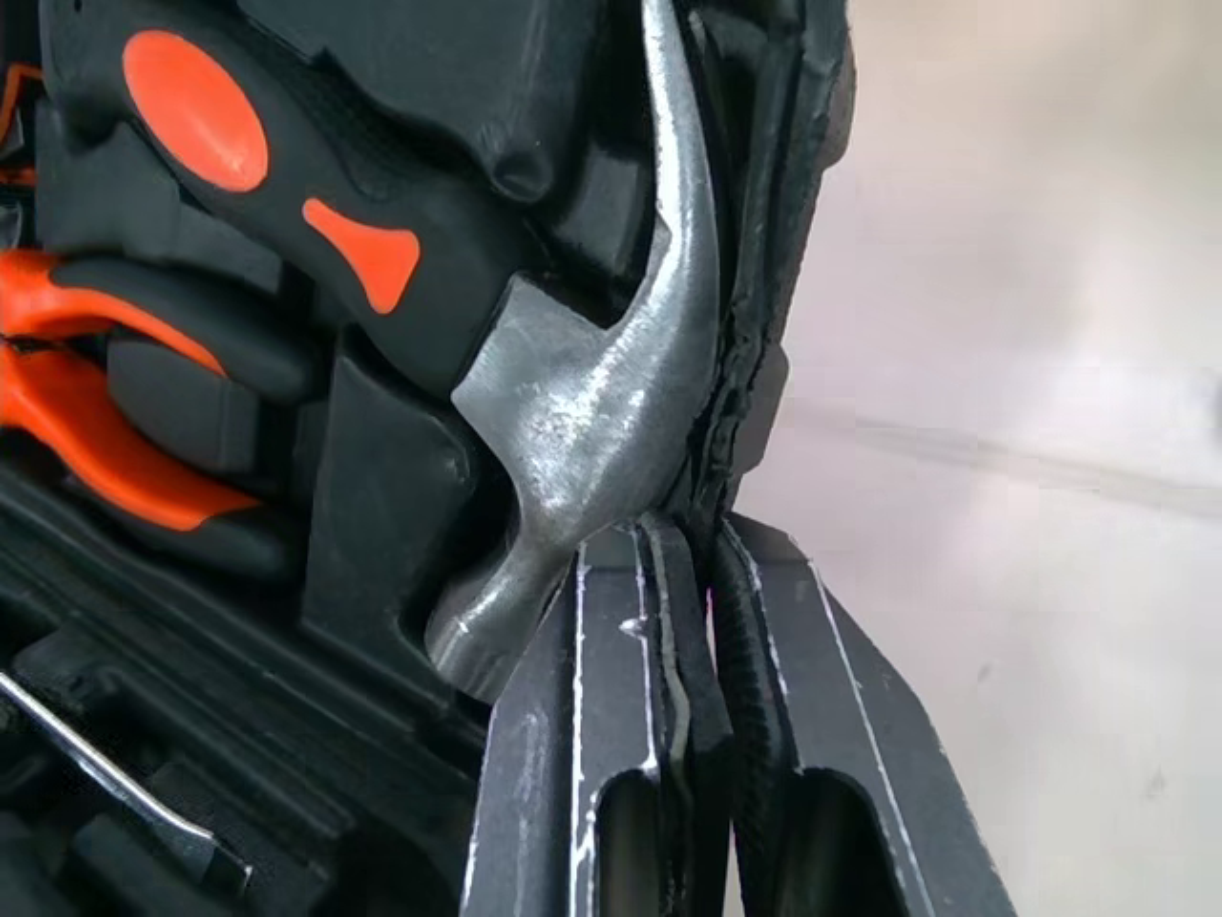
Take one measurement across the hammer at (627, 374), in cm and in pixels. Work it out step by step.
Physical size ≈ 2.9 cm
Opposite edges: (501, 314), (701, 410)
Size in pixels = √((701 − 501)² + (410 − 314)²) = 222 px
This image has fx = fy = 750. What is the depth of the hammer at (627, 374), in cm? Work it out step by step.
Distance = focal length × physical size / size in pixels = 750 × 2.9 / 222 = 9.8 cm
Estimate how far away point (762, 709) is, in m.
0.07
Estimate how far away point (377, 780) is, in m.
0.12
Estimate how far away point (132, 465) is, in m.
0.13
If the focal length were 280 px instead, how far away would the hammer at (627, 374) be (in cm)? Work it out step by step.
Distance = focal length × physical size / size in pixels = 280 × 2.9 / 222 = 3.7 cm
